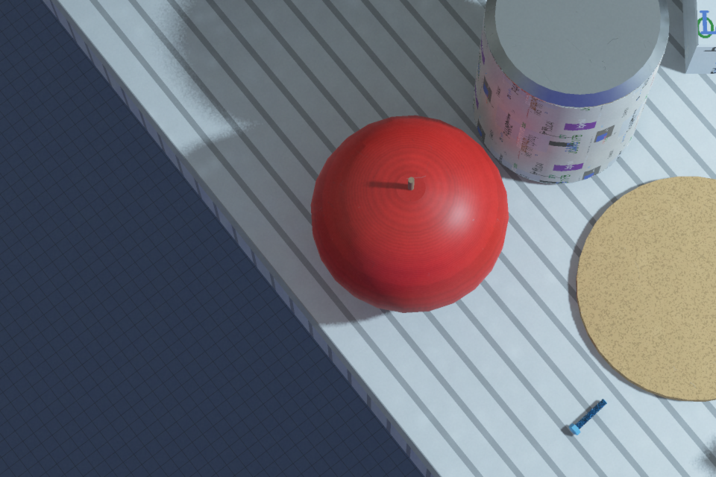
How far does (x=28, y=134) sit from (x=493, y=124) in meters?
0.95

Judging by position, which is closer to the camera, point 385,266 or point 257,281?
point 385,266

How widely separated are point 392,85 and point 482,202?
10.7 centimetres

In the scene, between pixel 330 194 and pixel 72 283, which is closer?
pixel 330 194

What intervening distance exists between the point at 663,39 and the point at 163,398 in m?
0.96

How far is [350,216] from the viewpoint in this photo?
84.2 centimetres

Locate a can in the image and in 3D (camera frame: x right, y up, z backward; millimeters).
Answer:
(565, 82), at (82, 62, -815)

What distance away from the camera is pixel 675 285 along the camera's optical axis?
2.957 ft

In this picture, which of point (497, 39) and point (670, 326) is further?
point (670, 326)

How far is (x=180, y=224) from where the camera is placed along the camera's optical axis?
5.749 ft

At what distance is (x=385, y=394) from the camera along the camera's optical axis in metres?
0.89

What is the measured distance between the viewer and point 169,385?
5.625 feet

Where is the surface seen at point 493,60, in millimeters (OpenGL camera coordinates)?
(54, 71, -826)

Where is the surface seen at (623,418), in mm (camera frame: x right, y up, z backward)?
(114, -78, -890)

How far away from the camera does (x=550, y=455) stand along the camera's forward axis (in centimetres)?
88.6

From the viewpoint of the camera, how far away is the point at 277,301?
68.24 inches

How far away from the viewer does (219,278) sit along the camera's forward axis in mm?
1739

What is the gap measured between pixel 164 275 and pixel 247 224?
834 millimetres
